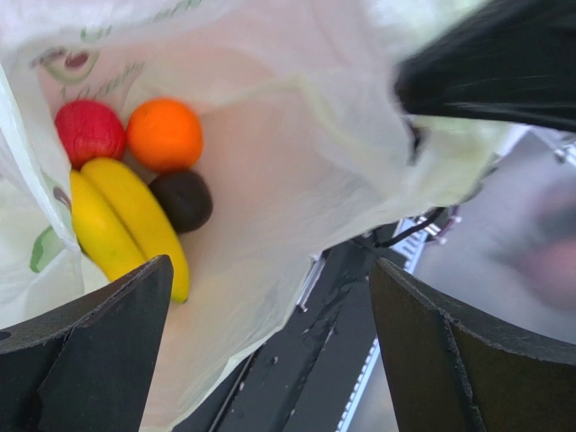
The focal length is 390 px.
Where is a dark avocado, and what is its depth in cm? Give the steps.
Position in the image: (183, 200)
Endpoints: (170, 173), (202, 225)
Apparent size = √((202 - 170)² + (225 - 173)²) = 61 px
True size ≈ 5.9 cm
Distance = focal length × true size / apparent size = 390 × 5.9 / 61 = 37.7 cm
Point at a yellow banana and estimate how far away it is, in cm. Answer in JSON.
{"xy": [117, 226], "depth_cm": 30.6}
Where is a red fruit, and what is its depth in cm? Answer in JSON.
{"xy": [90, 132], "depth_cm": 35.5}
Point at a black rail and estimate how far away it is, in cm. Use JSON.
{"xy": [307, 360], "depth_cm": 42.3}
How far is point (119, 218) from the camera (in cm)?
31.9
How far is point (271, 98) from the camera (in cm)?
34.3
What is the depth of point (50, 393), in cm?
6.9
